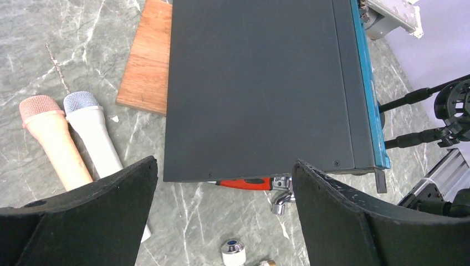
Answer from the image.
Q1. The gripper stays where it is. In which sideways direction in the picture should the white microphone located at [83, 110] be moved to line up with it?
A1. right

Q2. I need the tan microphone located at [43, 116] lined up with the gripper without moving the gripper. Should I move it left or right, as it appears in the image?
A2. right

